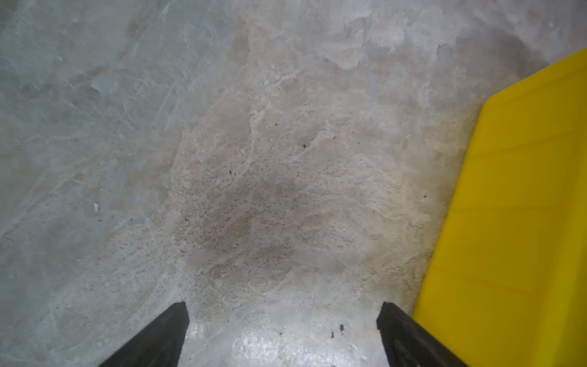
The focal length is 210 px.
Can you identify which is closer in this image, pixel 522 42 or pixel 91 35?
pixel 91 35

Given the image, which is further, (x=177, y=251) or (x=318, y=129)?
(x=318, y=129)

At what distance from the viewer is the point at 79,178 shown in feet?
0.43

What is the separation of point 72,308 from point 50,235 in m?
0.04

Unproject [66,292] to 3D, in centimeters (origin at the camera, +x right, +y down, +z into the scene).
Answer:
(-13.6, 5.9, 12.6)

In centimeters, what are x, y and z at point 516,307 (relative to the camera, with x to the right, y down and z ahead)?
(11.9, 5.7, 10.6)

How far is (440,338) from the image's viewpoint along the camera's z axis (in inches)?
5.31

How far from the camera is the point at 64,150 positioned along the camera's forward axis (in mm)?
133

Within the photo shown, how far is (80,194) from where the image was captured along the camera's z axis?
0.433 ft

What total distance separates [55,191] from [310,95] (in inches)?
7.16

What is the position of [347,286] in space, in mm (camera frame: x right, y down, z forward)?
(46, 67, 154)

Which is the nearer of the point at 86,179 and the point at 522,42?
the point at 86,179

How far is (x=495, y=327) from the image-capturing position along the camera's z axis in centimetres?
11.1

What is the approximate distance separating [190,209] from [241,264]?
1.98 inches

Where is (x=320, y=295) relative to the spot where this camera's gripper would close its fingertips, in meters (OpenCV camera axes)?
(0.025, 0.021, 0.056)

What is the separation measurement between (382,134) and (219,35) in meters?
0.15

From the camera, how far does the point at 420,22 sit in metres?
0.18

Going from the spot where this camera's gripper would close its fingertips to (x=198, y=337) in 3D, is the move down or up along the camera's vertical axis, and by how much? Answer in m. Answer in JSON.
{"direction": "down", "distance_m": 0.040}

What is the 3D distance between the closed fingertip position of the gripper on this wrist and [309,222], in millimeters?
68

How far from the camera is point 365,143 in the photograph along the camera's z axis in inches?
6.53

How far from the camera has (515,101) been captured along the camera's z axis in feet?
0.51

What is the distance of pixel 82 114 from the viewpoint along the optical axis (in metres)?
0.14

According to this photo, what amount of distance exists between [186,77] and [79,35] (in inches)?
2.89

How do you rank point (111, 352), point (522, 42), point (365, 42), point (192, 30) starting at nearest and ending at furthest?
point (111, 352) < point (192, 30) < point (365, 42) < point (522, 42)

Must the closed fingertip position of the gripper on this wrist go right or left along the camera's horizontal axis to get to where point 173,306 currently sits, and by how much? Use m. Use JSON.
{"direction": "left", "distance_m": 0.045}

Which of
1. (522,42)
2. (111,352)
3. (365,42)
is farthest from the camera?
(522,42)

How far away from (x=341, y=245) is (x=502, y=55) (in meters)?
0.23
